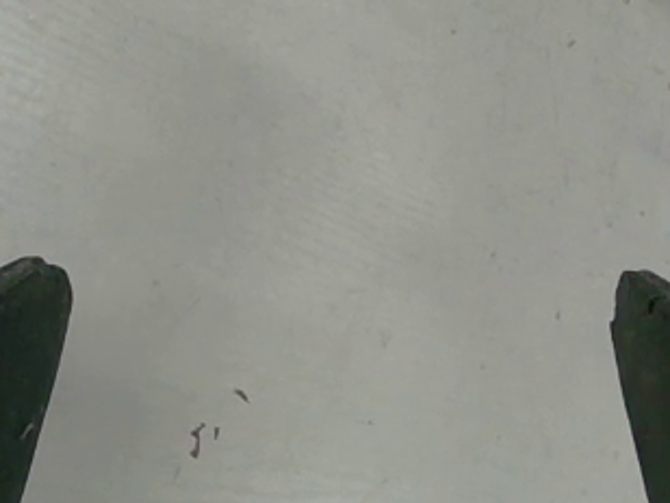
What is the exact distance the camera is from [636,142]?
332 millimetres

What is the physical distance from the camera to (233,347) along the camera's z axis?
249 millimetres

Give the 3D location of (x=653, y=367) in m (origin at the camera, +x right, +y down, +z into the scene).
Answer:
(0.044, 0.016, 0.129)

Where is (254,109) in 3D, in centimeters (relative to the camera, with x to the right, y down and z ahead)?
(-2.1, -3.8, 24.7)

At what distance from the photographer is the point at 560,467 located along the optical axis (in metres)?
0.322

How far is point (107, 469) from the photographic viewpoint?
9.18 inches

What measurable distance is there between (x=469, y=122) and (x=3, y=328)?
188 millimetres

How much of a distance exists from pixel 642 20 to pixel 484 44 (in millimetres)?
78

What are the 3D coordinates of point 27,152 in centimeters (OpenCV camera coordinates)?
(-7.0, -2.3, 21.6)

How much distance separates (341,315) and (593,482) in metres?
0.126

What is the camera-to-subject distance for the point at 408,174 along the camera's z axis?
277 millimetres

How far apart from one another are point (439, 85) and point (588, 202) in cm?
7.7

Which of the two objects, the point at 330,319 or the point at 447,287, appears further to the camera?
the point at 447,287

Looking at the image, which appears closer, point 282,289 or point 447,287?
point 282,289

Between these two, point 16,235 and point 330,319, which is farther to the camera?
point 330,319

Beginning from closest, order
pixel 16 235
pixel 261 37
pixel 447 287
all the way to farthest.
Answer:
1. pixel 16 235
2. pixel 261 37
3. pixel 447 287

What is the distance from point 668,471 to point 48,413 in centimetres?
15.0

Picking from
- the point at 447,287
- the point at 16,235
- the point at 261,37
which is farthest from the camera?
the point at 447,287

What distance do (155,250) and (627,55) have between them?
18.7 centimetres

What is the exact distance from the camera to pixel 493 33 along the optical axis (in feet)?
0.953

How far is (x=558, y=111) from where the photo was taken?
0.309 metres

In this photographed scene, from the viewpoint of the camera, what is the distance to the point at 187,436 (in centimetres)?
24.4

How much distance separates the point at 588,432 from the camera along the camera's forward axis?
1.078 feet
